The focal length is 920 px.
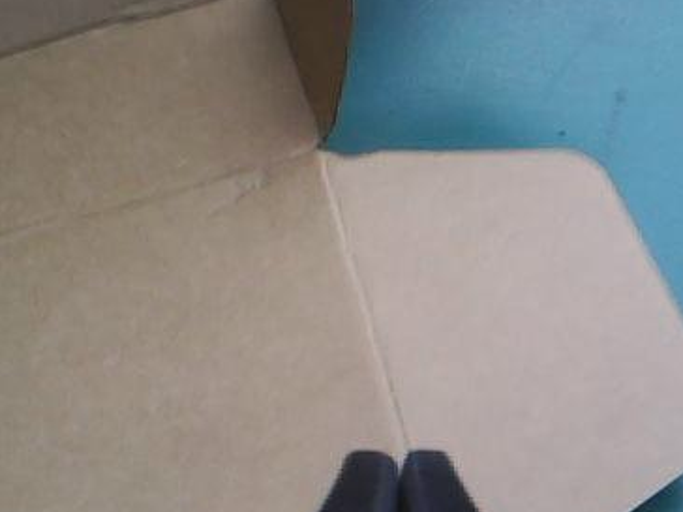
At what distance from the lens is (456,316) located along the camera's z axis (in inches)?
12.85

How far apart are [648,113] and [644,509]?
0.187 meters

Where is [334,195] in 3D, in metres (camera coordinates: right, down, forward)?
(-0.003, -0.024, 0.366)

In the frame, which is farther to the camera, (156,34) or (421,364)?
(156,34)

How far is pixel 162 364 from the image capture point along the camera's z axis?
0.321 m

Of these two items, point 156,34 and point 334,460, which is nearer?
point 334,460

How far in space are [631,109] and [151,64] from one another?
212 mm

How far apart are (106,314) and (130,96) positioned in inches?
4.49

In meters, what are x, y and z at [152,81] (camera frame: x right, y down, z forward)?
(-0.082, -0.076, 0.413)

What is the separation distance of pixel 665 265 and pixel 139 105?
0.226 m

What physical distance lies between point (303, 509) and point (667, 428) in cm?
11.9

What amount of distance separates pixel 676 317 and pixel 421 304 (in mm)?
90

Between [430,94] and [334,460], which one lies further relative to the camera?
[430,94]

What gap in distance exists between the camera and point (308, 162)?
0.379 metres

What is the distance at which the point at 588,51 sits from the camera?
42.5 centimetres

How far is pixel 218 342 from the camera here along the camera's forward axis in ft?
1.066

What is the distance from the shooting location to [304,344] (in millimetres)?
322

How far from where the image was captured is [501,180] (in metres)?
0.370

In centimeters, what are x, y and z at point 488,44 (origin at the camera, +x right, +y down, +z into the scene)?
(6.8, -9.8, 42.9)

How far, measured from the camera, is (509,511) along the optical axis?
0.279 meters

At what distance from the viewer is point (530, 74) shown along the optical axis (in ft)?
1.359
